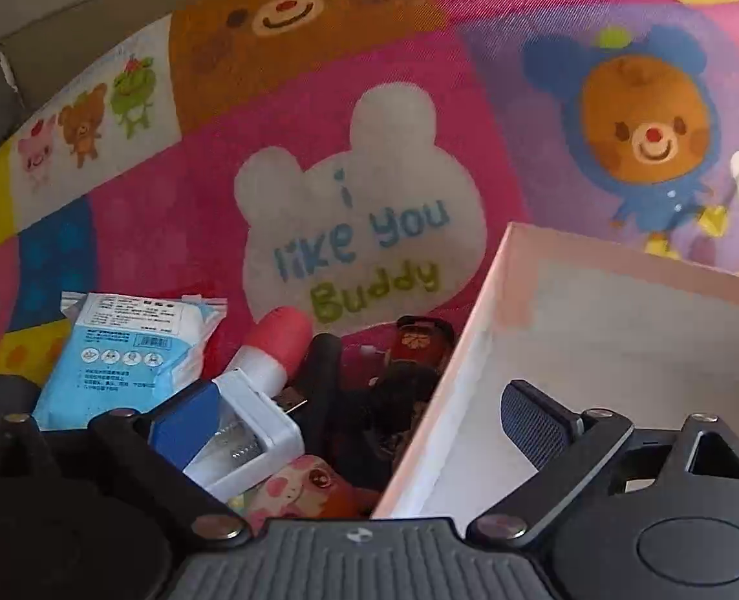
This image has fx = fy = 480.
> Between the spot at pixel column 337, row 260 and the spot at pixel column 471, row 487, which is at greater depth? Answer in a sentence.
As for the spot at pixel column 337, row 260 and the spot at pixel column 471, row 487, the farther away is the spot at pixel column 337, row 260.
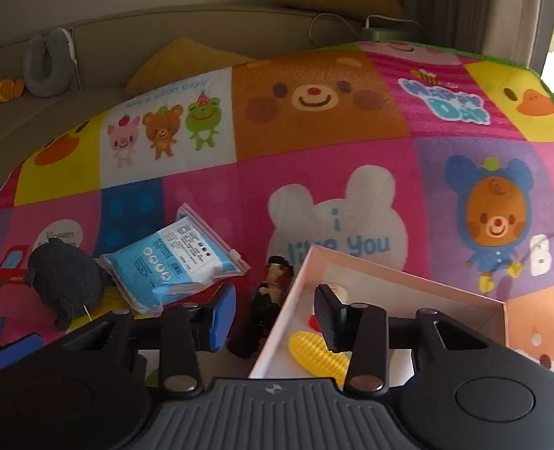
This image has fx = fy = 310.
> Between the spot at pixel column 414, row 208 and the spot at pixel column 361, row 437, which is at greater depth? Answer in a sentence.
As for the spot at pixel column 414, row 208 and the spot at pixel column 361, row 437, the farther away is the spot at pixel column 414, row 208.
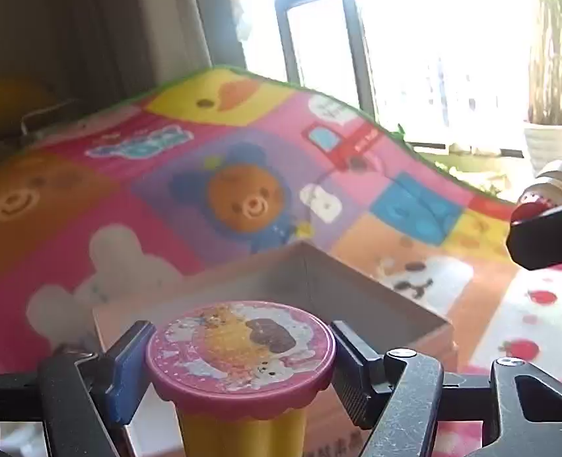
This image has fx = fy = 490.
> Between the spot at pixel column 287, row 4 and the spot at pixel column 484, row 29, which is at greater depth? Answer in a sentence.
As for the spot at pixel column 287, row 4 and the spot at pixel column 484, row 29, the farther away is the spot at pixel column 287, row 4.
